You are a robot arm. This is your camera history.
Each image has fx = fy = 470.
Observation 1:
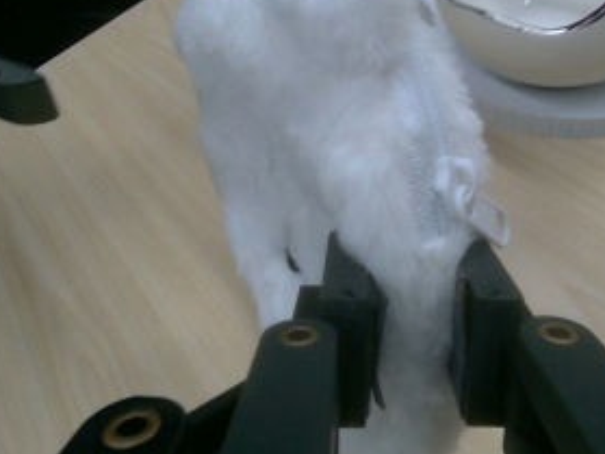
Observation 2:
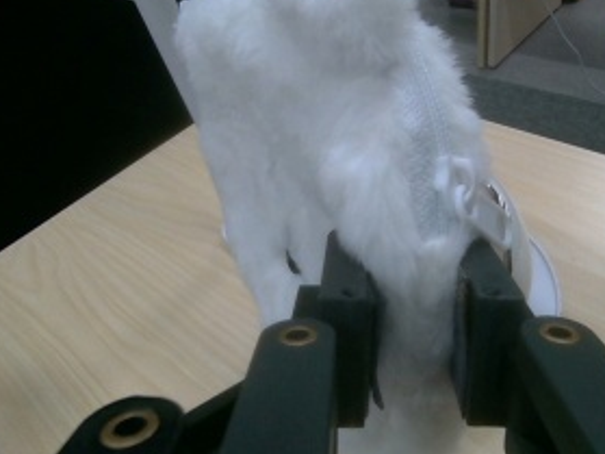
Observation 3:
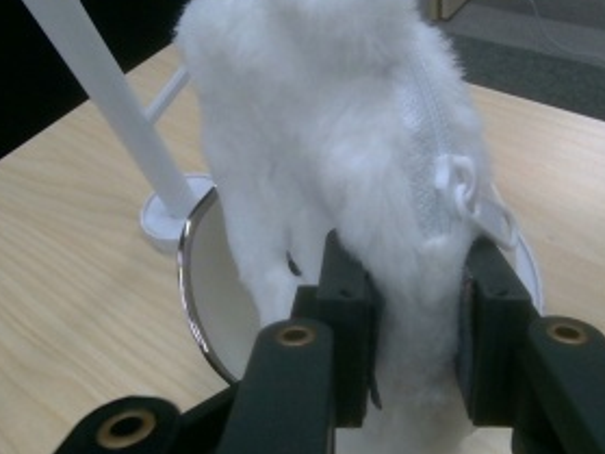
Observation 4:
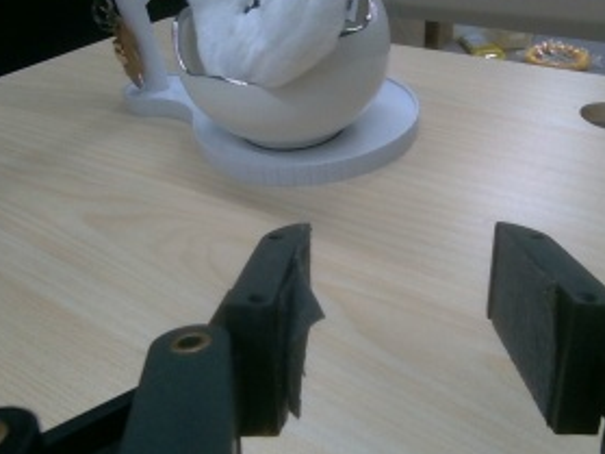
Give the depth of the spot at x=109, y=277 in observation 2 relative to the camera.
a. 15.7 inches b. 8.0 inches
a.
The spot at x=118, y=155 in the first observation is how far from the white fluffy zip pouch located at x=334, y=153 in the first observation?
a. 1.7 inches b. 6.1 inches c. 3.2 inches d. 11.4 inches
d.
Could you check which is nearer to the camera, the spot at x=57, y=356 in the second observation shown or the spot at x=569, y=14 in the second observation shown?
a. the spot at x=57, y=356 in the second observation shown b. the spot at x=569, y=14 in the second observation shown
a.
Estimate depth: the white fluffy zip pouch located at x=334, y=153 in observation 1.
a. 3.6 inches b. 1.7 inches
a.
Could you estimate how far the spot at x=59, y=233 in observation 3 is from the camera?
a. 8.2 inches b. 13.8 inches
b.
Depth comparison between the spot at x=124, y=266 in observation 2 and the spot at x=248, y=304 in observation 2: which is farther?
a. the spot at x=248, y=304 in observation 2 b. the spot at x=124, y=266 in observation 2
b.
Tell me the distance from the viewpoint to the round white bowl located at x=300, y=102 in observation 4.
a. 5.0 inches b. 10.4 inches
b.
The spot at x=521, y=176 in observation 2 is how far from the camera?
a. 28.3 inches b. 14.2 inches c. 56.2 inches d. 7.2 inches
b.
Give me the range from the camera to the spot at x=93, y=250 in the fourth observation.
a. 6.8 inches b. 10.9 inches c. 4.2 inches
b.
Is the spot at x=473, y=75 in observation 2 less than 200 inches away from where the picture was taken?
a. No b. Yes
b.
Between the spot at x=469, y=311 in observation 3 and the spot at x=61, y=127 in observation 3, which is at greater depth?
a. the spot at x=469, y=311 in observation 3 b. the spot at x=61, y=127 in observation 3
b.
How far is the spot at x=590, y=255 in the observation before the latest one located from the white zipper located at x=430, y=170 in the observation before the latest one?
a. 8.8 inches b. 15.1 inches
a.
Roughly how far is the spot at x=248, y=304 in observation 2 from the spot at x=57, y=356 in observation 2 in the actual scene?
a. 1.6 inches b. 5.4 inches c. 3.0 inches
b.
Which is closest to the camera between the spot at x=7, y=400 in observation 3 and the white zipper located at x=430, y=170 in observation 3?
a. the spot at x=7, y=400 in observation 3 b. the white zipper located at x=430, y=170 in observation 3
b.
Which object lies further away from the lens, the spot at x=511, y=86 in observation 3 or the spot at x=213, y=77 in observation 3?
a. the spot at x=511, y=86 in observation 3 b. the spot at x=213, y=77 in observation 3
a.
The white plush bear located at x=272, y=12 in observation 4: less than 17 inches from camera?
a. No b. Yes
b.
